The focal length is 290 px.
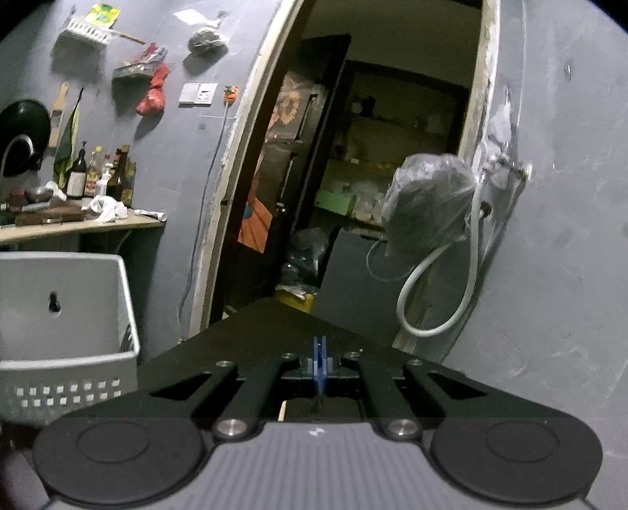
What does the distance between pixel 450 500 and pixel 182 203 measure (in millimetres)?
1093

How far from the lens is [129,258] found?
1057mm

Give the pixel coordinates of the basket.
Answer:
(67, 326)

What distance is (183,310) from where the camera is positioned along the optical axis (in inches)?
40.78

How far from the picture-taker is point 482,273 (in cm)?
66.0

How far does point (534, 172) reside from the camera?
0.468 metres

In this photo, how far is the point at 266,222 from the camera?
170.4cm

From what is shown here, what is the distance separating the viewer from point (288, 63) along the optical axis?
34.76 inches

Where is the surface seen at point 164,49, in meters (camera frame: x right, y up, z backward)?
(-0.669, 0.974, -0.840)

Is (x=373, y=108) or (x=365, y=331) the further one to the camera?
(x=373, y=108)

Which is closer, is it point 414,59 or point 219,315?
point 219,315

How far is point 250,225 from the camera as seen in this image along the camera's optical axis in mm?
1760

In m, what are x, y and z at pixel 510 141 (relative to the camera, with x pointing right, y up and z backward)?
(0.475, 0.329, -0.551)

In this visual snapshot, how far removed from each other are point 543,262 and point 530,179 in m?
0.237

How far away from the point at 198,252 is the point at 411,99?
1814mm

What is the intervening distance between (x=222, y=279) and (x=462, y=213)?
0.864m

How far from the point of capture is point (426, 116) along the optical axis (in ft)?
5.756

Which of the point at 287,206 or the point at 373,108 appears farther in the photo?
the point at 373,108
